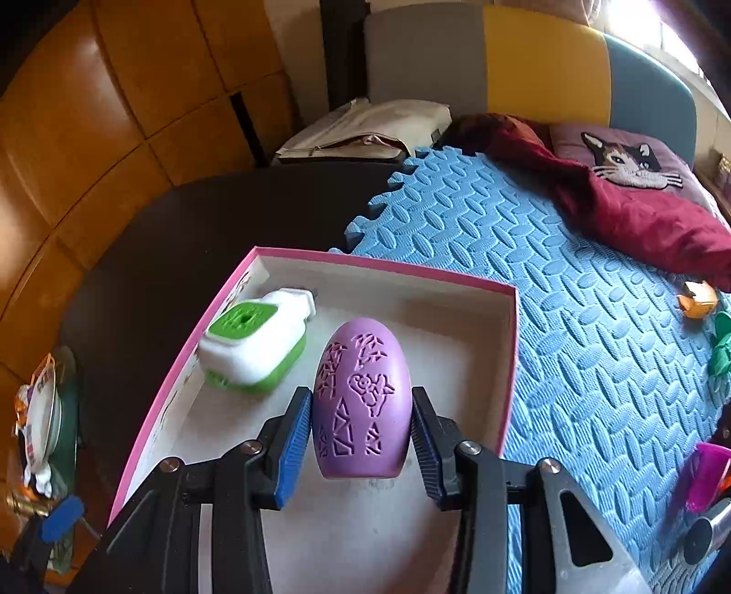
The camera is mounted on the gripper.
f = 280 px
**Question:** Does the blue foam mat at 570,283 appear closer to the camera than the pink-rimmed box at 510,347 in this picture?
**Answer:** Nope.

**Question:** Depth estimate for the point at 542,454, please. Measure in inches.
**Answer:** 4.5 inches.

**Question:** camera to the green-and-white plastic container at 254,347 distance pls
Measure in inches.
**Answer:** 5.0 inches.

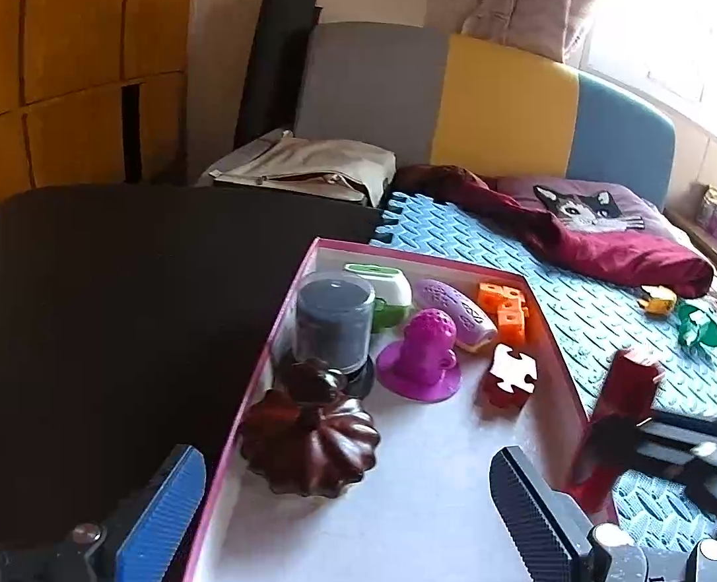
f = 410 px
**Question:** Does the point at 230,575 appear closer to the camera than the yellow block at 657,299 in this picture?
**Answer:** Yep.

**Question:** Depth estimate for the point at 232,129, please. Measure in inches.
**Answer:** 52.3 inches.

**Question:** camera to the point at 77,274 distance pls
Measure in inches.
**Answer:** 14.0 inches.

